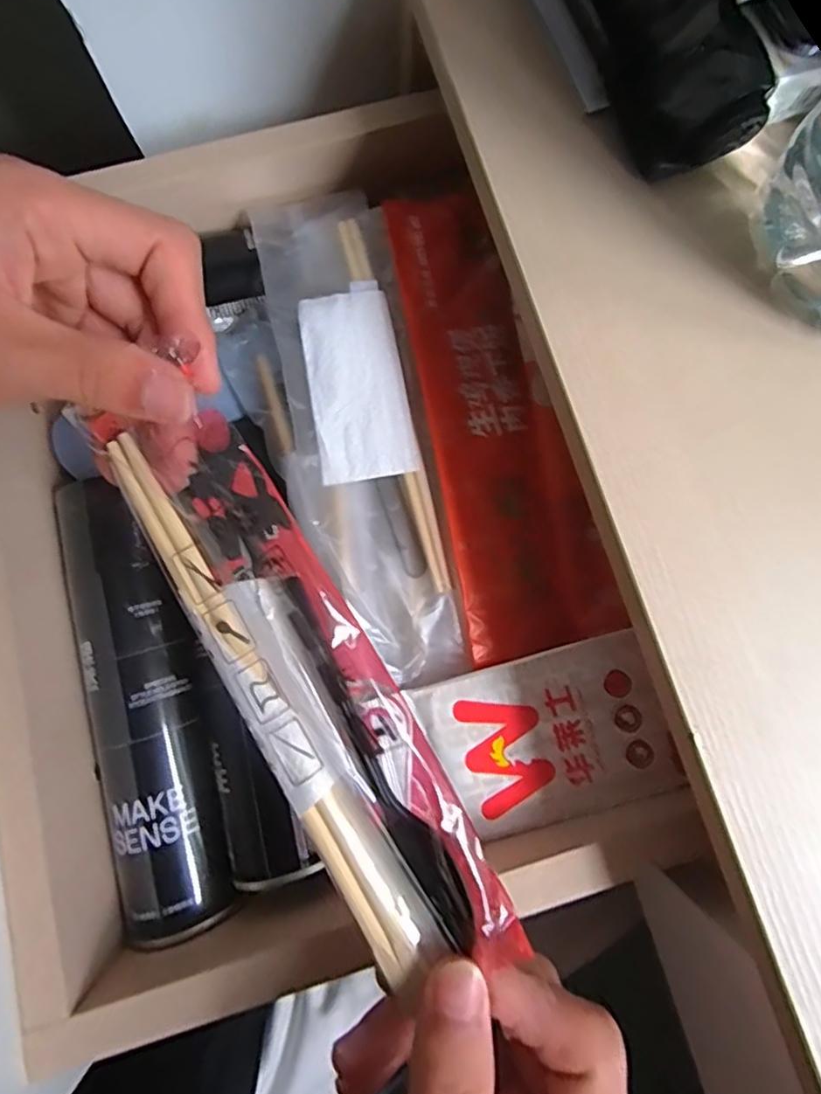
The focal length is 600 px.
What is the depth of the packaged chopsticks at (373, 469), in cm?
28.3
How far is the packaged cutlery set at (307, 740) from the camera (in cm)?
17.7
